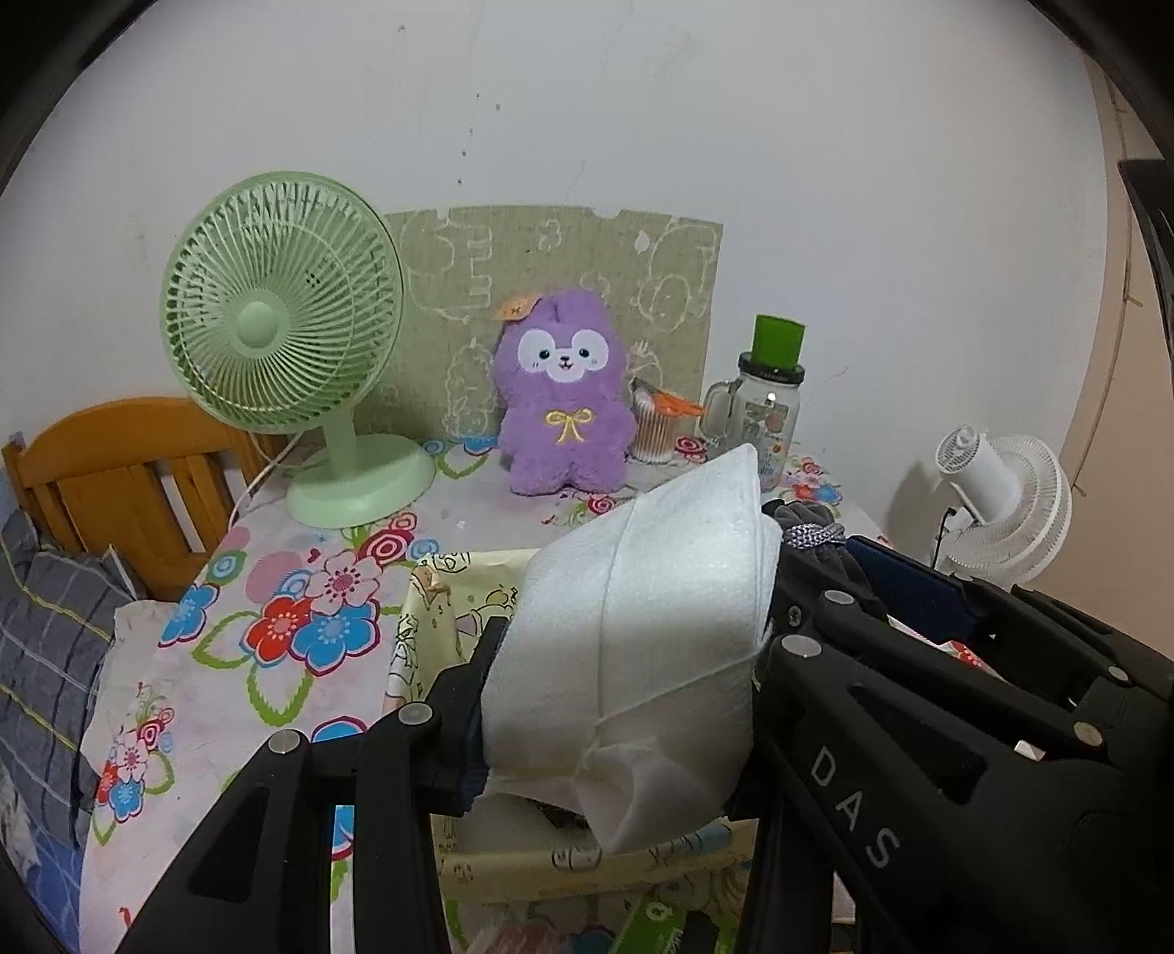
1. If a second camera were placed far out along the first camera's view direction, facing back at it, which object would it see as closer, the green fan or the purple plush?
the purple plush
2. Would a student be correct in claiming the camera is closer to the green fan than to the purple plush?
yes
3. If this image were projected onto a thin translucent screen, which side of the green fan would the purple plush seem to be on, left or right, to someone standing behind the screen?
left
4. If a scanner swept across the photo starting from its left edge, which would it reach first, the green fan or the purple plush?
the green fan
